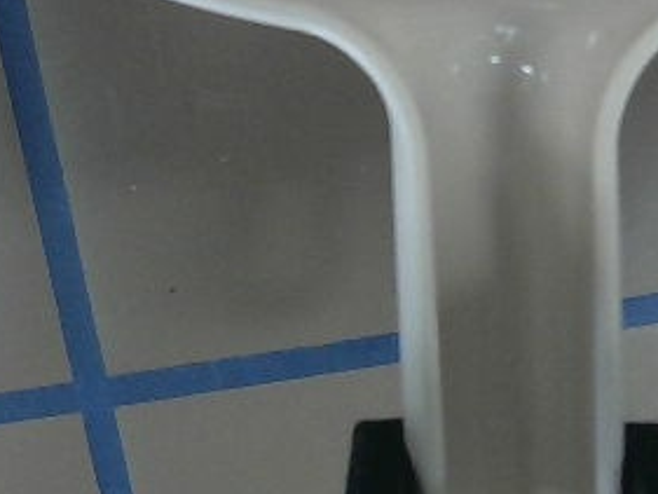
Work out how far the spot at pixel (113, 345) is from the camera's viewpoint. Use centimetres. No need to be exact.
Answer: 34 centimetres
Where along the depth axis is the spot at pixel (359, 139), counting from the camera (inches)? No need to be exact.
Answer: 13 inches
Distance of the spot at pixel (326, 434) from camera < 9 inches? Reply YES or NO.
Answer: NO
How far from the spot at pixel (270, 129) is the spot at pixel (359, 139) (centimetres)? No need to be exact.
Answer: 3 centimetres
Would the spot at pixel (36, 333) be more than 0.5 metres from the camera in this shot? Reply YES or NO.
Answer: NO
